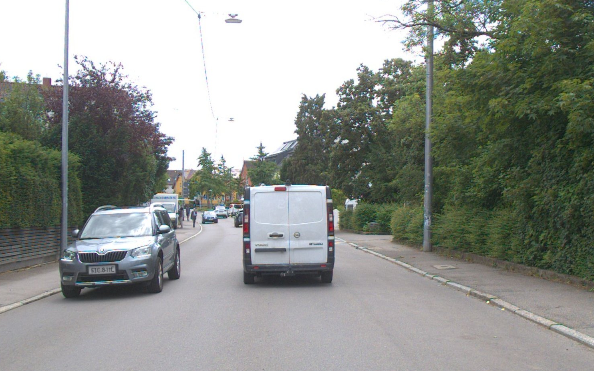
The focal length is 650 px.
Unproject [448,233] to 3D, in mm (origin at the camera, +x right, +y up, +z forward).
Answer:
(5069, -1547, 21605)

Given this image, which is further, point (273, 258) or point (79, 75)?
point (79, 75)

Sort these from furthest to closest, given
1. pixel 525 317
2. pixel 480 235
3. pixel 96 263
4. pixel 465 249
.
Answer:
pixel 465 249, pixel 480 235, pixel 96 263, pixel 525 317

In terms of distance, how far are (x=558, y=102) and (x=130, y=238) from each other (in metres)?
8.62

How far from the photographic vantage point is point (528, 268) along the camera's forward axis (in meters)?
14.7

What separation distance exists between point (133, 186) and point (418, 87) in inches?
497

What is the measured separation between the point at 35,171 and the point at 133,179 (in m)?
9.17

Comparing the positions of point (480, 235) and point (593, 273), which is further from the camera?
point (480, 235)

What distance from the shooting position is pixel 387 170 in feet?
128

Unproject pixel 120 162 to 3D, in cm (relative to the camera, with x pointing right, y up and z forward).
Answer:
(-664, 81, 2449)

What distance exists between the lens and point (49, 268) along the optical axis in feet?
55.7

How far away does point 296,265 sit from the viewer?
1226cm

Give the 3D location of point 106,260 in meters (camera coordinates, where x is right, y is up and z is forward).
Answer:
(-3.48, -1.31, 11.83)

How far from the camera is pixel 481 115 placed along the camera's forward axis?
1692 cm

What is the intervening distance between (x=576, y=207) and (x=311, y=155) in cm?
6124

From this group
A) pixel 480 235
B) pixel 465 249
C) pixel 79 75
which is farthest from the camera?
pixel 79 75

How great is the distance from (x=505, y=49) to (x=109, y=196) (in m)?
16.3

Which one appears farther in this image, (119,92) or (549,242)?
(119,92)

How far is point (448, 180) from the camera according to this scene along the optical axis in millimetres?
23780

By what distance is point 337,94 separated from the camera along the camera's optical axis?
147ft

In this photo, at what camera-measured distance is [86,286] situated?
12.3m

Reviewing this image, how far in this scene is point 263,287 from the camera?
1265 centimetres

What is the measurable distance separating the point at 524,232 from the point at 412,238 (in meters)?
11.6
